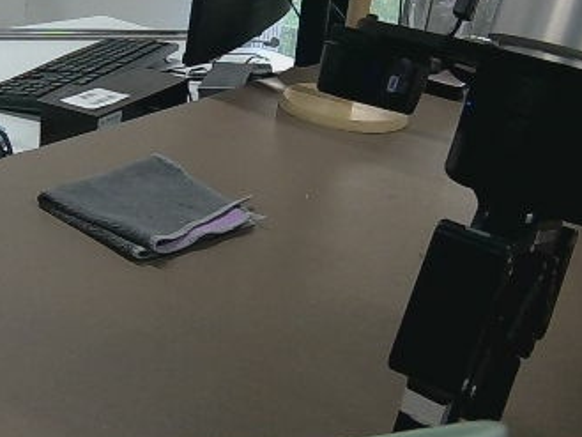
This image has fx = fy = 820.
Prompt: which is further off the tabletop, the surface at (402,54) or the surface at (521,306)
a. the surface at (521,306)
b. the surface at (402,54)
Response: b

